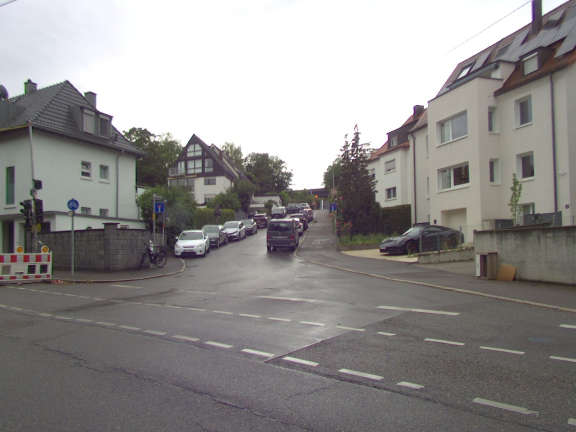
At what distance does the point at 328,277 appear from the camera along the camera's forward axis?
49.4 ft

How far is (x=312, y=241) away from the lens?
34734 mm

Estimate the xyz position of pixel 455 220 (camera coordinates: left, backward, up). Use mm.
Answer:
(-10679, -28479, -301)

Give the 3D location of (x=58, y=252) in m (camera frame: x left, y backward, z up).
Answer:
(10.25, -18.50, -1.59)

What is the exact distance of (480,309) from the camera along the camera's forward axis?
8172mm

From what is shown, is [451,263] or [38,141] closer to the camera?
[451,263]

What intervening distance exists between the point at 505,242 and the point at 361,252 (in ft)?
41.8

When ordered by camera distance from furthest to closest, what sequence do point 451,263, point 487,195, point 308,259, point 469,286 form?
point 487,195 → point 308,259 → point 451,263 → point 469,286

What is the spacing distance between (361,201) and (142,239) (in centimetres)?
1855

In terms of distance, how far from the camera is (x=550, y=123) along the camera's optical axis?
76.8 ft

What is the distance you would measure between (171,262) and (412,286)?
45.7 feet

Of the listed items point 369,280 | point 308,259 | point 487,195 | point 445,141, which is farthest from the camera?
point 445,141

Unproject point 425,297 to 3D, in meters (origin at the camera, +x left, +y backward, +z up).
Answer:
(-3.05, -9.80, -1.77)

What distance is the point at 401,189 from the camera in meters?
44.8

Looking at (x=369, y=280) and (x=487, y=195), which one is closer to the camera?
(x=369, y=280)

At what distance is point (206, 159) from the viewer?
6856 cm

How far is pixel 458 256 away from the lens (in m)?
18.6

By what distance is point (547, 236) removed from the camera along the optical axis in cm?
1217

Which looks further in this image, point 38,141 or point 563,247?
point 38,141

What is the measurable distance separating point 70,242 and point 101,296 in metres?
8.01

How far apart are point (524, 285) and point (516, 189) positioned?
1223 cm

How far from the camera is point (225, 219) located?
42.2m

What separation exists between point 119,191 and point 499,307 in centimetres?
2631
